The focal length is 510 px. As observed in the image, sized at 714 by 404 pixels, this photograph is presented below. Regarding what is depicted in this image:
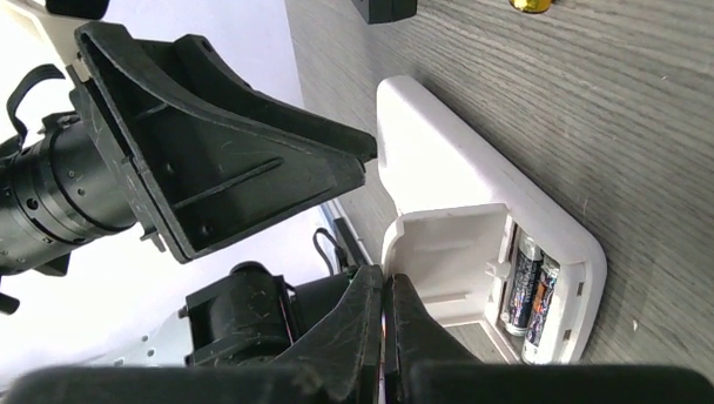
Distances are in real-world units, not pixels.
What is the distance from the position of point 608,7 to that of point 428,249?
0.073 metres

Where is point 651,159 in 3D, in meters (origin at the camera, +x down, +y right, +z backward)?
(-0.009, 0.061, -0.101)

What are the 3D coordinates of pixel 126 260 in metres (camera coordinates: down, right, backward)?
(0.079, -0.308, -0.701)

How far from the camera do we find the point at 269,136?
21.5 centimetres

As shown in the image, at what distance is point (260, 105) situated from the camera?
277 millimetres

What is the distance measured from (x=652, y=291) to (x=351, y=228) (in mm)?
396

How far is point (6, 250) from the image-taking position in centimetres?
26.2

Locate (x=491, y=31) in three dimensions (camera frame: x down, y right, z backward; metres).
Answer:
(-0.051, 0.041, -0.152)

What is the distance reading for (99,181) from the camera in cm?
24.3

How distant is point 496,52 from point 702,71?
7.3 cm

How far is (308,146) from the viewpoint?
0.711 feet

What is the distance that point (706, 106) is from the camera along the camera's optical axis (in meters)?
0.086

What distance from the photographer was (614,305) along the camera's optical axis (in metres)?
0.124

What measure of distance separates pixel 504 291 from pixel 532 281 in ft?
0.059

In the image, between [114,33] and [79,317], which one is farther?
[79,317]

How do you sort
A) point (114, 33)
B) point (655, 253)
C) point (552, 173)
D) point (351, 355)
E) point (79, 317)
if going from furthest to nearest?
point (79, 317) > point (114, 33) > point (552, 173) > point (655, 253) > point (351, 355)

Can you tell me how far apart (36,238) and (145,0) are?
0.389 metres

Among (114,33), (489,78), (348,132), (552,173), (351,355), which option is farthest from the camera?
(348,132)

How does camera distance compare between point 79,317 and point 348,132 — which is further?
point 79,317

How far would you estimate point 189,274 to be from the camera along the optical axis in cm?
73.8

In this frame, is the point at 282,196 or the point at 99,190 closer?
the point at 282,196

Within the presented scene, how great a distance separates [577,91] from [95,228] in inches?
9.14

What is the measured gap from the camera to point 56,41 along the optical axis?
0.734 ft
